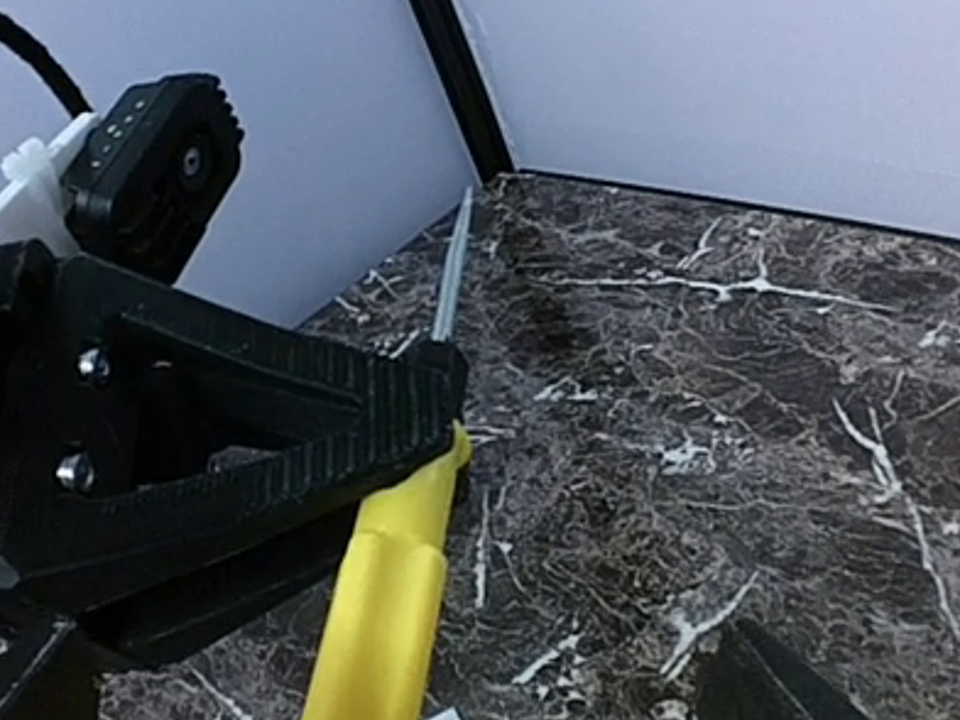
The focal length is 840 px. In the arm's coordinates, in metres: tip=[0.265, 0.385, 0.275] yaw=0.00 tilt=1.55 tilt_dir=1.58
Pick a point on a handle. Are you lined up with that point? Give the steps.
Handle: at (373, 637)
Going straight down, the gripper lands: below the image
Offset right in the image ≈ -0.011 m
Offset up in the image ≈ 0.020 m
Image right, in the arm's axes = (cos(yaw), sin(yaw)) = (cos(0.00), sin(0.00)) = (1.000, 0.000)
Image up, in the arm's axes = (-sin(yaw), cos(yaw)) = (0.000, 1.000)
Move = offset right × image right + offset up × image up = -0.011 × (1.000, 0.000) + 0.020 × (0.000, 1.000) = (-0.011, 0.020) m
Goal = tip + move = (0.265, 0.385) + (-0.011, 0.020) = (0.254, 0.405) m
Distance to move = √((-0.011)² + 0.020²) = 0.023 m
Lined up (within 0.02 m)? 0.023 ≥ 0.02, so no
